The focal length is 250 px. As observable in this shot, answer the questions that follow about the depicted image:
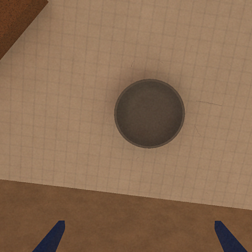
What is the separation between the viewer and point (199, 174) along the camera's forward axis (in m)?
0.36

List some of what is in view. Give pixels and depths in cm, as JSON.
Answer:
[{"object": "bowl", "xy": [149, 113], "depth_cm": 33.9}]

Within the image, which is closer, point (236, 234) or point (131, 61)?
point (131, 61)

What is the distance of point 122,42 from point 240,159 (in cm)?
22.9

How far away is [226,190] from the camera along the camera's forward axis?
1.199 feet

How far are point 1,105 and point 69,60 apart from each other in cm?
11.1

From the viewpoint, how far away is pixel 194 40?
0.32 meters

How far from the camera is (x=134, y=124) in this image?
0.34 m

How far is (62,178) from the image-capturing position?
0.37 meters

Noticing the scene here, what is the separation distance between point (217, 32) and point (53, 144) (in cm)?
26.3

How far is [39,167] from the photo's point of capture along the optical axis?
368 mm

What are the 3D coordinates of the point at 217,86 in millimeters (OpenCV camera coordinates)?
(121, -52, 331)

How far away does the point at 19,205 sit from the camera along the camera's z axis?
816 mm

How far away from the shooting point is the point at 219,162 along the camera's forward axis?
1.166ft

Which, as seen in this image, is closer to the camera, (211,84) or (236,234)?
(211,84)

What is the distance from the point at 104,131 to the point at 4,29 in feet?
0.55

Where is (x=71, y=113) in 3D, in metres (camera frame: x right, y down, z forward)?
(-0.073, -0.017, 0.347)
